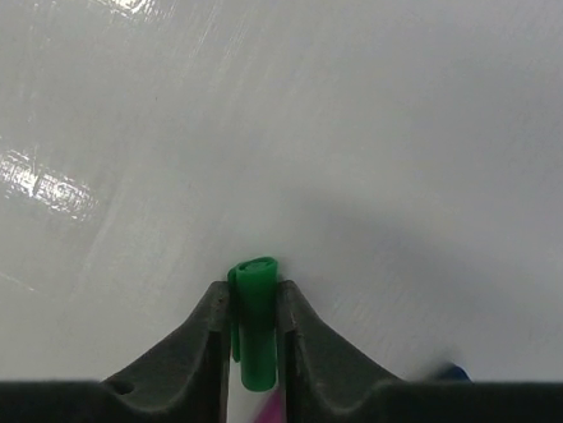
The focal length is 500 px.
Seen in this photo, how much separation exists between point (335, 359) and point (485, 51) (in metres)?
0.089

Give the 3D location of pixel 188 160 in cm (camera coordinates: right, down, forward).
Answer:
(-2.5, -1.4, 13.6)

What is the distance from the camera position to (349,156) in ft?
0.449

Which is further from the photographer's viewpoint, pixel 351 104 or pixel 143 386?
pixel 351 104

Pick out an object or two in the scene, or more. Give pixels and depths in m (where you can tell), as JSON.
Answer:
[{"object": "blue cap", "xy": [452, 372]}, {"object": "green cap", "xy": [255, 322], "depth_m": 0.144}]

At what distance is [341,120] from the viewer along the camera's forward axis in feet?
0.440

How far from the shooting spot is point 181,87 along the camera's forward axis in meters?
0.131

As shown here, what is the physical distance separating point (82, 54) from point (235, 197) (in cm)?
5.4

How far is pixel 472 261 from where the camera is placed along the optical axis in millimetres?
146

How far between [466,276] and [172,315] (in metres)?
0.088

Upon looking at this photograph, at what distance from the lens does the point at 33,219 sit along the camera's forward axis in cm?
14.0

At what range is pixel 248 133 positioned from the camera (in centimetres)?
13.4

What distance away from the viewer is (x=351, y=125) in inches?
5.29

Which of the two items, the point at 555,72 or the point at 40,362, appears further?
the point at 40,362

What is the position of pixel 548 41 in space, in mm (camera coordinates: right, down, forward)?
(66, -42, 129)

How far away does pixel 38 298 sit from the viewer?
0.485ft

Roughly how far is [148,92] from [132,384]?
82mm

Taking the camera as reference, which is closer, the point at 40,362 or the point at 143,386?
the point at 143,386
